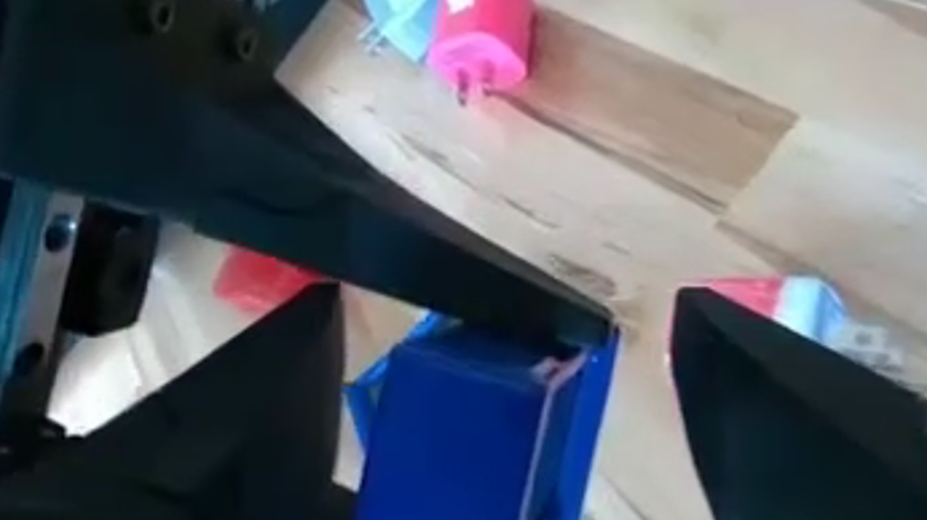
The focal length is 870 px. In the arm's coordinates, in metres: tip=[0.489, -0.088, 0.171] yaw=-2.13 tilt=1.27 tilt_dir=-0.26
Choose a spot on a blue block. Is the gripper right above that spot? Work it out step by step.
Blue block: pixel (467, 481)
Where the gripper would land: (511, 342)
Gap right in the image ~ -0.001 m
Gap up in the image ~ -0.022 m
Image right, in the arm's axes = (cos(yaw), sin(yaw)) = (cos(-2.13), sin(-2.13)) = (-0.531, -0.848)
Image up, in the arm's axes = (-sin(yaw), cos(yaw)) = (0.848, -0.531)
Move = gap right * image right + gap up * image up = -0.001 * (-0.531, -0.848) + (-0.022) * (0.848, -0.531) = (-0.018, 0.013) m
Target = tip + move = (0.489, -0.088) + (-0.018, 0.013) = (0.471, -0.075) m
Distance to move = sqrt((-0.018)**2 + 0.013**2) = 0.022 m
Lined up (within 0.02 m)? 0.022 >= 0.02, so no
